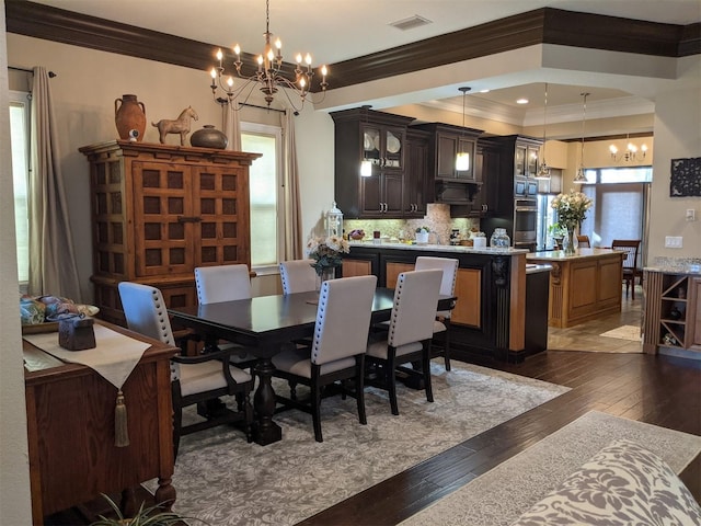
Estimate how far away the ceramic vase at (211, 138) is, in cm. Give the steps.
Opposite edges: (190, 137), (228, 140)
True size ~ 35.9 cm
Size in the image = sqrt((228 - 190)**2 + (140 - 137)**2) = 38 px
Focal length ~ 540 px
Distance = focal length * true size / size in the image = 540 * 35.9 / 38 = 510.2 cm
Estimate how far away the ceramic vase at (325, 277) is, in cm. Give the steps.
Opposite edges: (321, 266), (321, 288)
True size ~ 17.4 cm
Size in the image = 288 - 266 = 22 px
Distance = focal length * true size / size in the image = 540 * 17.4 / 22 = 427.1 cm
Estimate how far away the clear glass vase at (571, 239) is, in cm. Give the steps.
Opposite edges: (570, 226), (570, 254)
True size ~ 38.9 cm
Size in the image = 254 - 226 = 28 px
Distance = focal length * true size / size in the image = 540 * 38.9 / 28 = 750.2 cm
